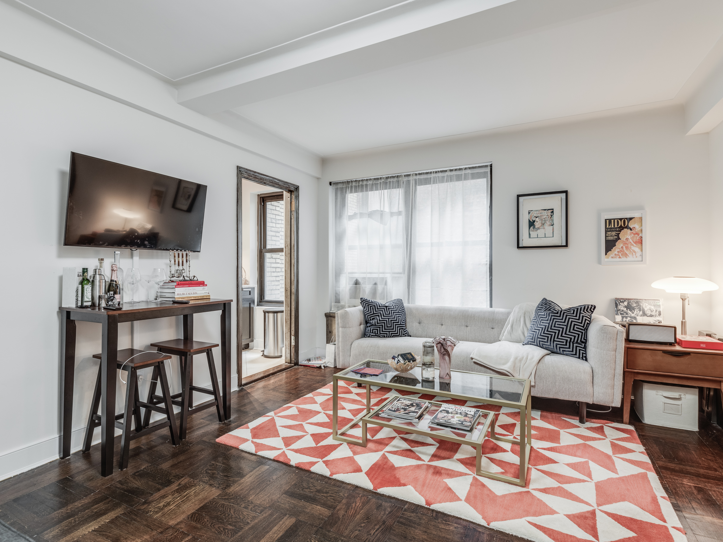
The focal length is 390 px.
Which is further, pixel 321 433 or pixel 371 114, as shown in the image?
pixel 371 114

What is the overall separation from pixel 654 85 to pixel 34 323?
457 centimetres

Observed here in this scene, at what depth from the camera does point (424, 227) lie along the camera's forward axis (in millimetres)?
4505

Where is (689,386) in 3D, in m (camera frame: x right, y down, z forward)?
(2.36, 0.83, 2.85)

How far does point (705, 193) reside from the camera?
336cm

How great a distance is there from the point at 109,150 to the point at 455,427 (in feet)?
9.36

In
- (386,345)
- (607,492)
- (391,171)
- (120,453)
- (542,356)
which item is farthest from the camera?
(391,171)

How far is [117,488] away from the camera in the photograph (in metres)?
2.06

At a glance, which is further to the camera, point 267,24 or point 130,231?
point 130,231

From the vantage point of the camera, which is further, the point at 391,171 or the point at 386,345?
the point at 391,171

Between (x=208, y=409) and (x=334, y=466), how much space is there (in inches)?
58.2

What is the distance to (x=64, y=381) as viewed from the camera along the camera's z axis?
93.8 inches

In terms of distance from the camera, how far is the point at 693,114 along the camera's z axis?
3.19m

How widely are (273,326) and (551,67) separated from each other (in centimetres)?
408

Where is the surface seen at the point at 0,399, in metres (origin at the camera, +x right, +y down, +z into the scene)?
(-1.98, 0.71, 2.15)

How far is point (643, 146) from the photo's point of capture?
3.55m

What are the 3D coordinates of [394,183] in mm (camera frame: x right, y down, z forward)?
(390, -1041, 4667)

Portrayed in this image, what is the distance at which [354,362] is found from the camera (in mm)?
3916

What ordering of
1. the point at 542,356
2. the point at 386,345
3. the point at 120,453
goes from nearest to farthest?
the point at 120,453 → the point at 542,356 → the point at 386,345

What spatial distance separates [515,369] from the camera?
3.05 m

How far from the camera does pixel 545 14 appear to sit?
196 centimetres

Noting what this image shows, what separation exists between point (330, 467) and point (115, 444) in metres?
1.50

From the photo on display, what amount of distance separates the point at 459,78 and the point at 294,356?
3.38 m
